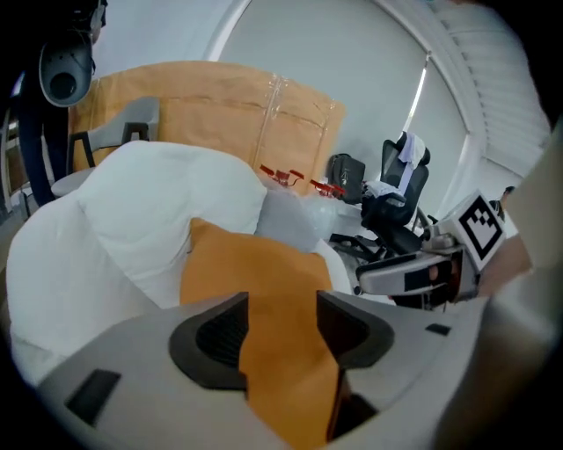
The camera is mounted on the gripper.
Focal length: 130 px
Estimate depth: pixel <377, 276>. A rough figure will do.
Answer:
about 0.12m
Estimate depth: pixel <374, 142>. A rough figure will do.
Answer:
about 0.98m
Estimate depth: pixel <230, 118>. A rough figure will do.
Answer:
about 0.54m
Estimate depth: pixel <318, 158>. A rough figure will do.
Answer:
about 0.73m
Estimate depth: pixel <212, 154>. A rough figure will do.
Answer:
about 0.28m
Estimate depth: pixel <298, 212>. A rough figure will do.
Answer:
about 0.44m
